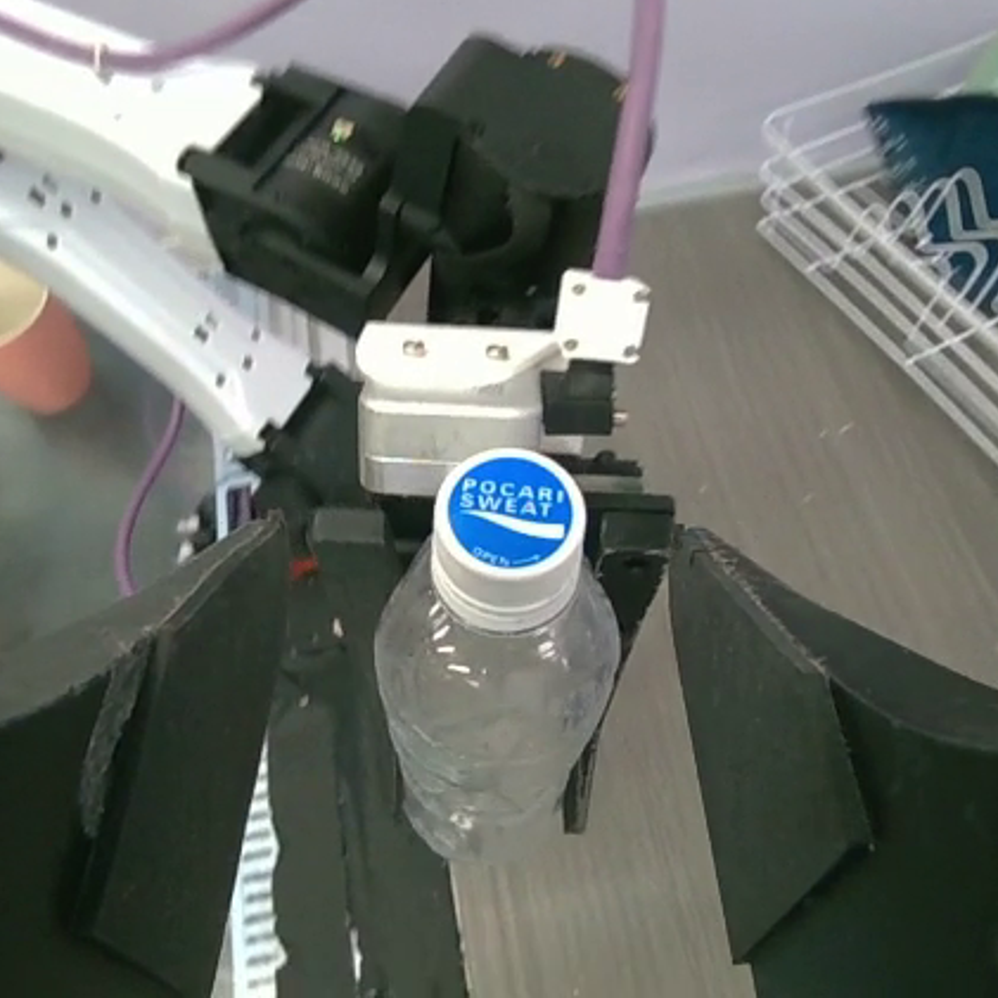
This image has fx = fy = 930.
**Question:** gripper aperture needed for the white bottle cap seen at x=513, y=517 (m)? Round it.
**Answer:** Around 0.03 meters

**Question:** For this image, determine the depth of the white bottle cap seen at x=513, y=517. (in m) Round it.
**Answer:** Around 0.18 meters

